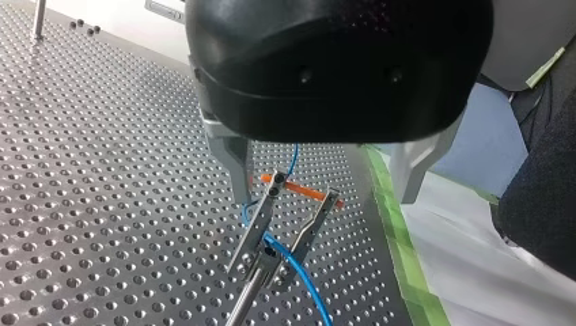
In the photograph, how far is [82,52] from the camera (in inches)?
25.10

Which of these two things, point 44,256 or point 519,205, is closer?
point 44,256

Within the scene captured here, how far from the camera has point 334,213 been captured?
1.732 feet

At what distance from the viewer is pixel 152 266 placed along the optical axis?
329mm

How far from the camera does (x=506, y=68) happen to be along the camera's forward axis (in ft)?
3.947

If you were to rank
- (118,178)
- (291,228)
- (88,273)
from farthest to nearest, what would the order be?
(291,228)
(118,178)
(88,273)

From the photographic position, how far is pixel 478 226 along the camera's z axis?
2.456 feet

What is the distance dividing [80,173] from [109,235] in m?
0.094

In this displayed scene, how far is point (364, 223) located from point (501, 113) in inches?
32.26

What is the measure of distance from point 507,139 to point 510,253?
42.8 centimetres

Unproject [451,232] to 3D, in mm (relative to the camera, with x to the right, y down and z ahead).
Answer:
(251, 90, 652)

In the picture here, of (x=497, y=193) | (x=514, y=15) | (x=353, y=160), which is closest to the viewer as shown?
(x=353, y=160)

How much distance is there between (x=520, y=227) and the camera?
0.771 metres

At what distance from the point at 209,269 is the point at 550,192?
2.166ft

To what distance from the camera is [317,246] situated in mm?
451

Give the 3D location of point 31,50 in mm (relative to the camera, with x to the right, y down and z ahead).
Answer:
(-358, -172, 568)

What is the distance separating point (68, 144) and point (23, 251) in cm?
15.8

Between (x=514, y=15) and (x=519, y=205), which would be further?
(x=514, y=15)

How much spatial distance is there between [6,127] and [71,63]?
219 millimetres

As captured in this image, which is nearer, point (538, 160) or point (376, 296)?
point (376, 296)

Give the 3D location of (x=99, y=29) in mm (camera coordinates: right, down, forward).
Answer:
(-351, -267, 754)

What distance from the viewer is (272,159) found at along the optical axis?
589 millimetres

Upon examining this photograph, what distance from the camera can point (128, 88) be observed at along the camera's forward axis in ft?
1.948
